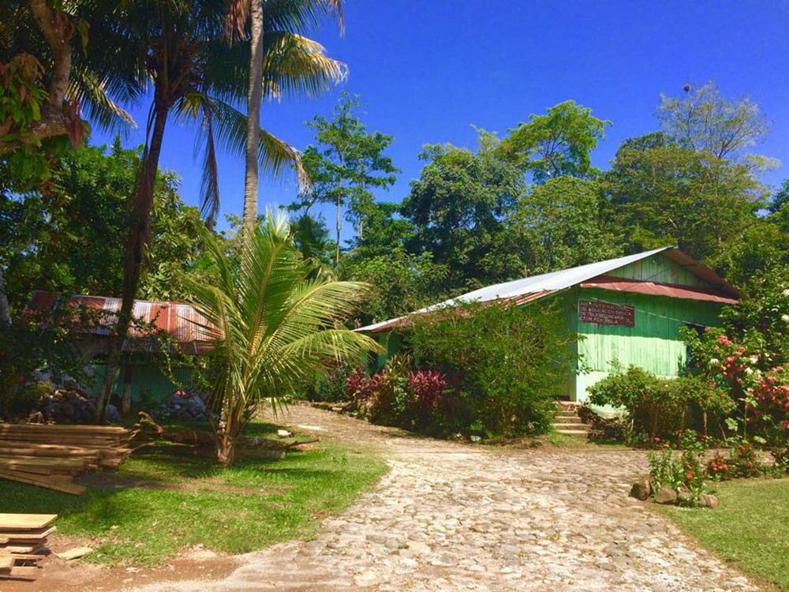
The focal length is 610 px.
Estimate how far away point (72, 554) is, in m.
4.707
